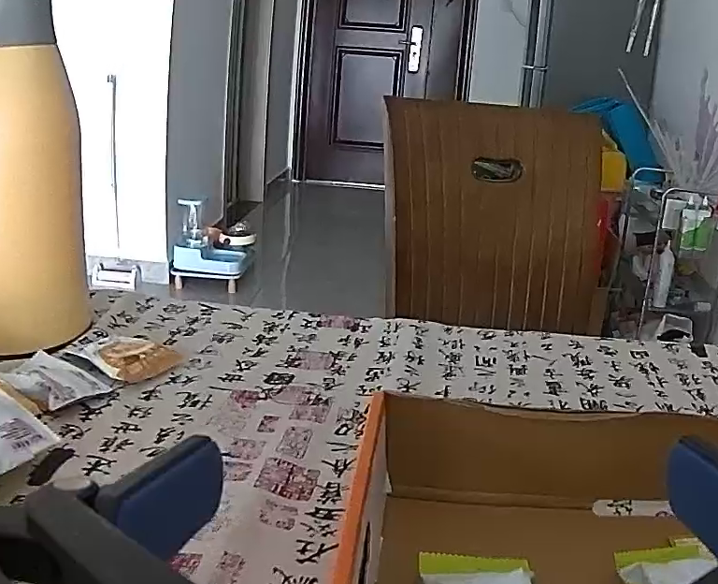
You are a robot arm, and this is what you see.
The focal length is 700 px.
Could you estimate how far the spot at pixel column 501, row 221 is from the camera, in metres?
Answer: About 1.141 metres.
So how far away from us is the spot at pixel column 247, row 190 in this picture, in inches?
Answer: Depth: 157.2 inches.
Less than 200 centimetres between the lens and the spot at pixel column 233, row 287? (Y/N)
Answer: N
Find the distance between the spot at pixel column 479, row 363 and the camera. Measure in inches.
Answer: That's 22.6 inches.
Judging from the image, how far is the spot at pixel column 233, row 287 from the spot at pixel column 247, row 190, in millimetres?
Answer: I'd say 1354 millimetres.
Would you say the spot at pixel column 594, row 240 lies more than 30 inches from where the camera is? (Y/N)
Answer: Y
